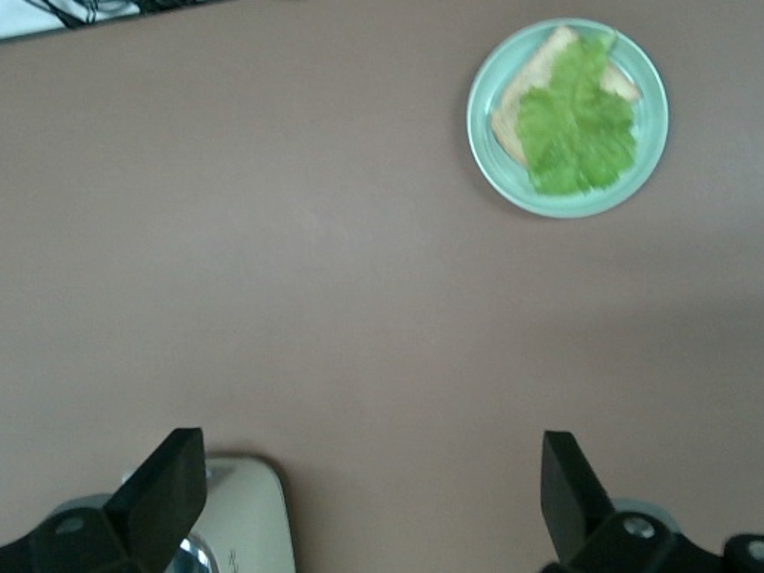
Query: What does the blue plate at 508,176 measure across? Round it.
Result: Around 0.20 m
